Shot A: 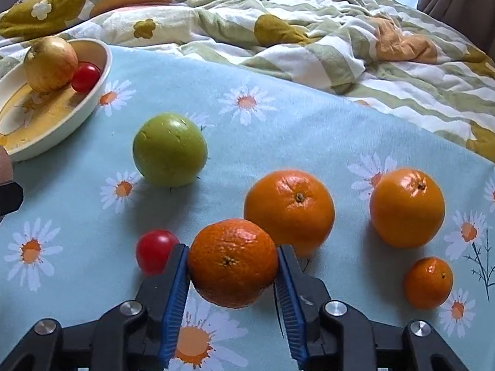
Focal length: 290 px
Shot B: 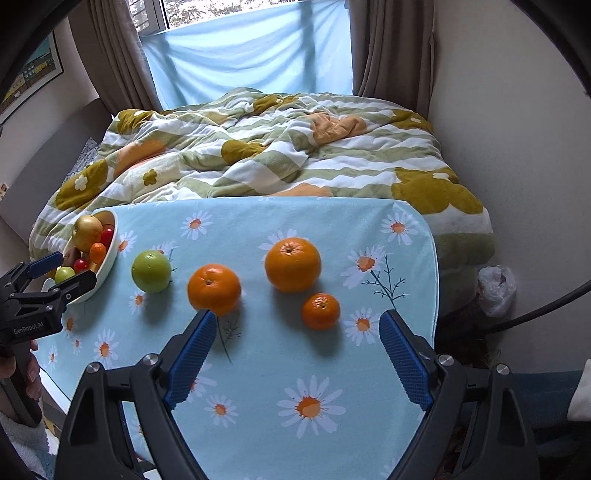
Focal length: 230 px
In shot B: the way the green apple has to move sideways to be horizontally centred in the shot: right.
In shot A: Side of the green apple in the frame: left.
